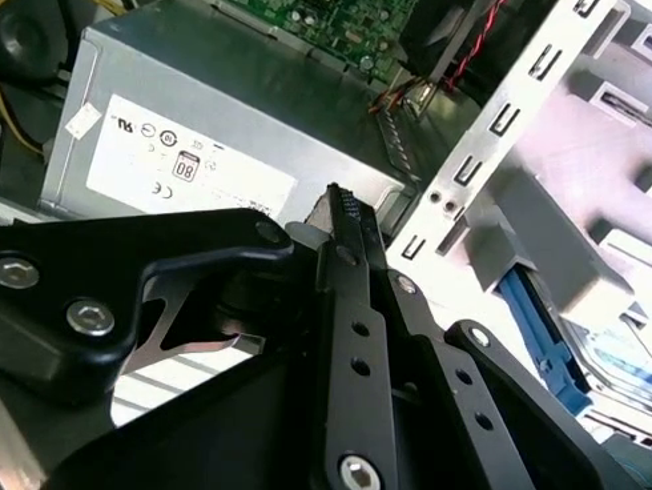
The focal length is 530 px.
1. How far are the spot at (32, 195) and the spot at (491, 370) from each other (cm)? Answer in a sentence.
The distance of the spot at (32, 195) from the spot at (491, 370) is about 20.8 centimeters.
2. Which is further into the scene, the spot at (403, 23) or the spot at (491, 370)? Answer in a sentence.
Between the spot at (403, 23) and the spot at (491, 370), the object deeper in the scene is the spot at (403, 23).
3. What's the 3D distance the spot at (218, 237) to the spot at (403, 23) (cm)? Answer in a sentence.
From the spot at (218, 237) to the spot at (403, 23) it is 25.8 centimeters.
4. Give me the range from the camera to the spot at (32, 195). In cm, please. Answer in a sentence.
The range from the camera to the spot at (32, 195) is 22.7 centimeters.
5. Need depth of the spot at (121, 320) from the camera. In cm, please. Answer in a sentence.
The spot at (121, 320) sits 7.4 centimeters from the camera.
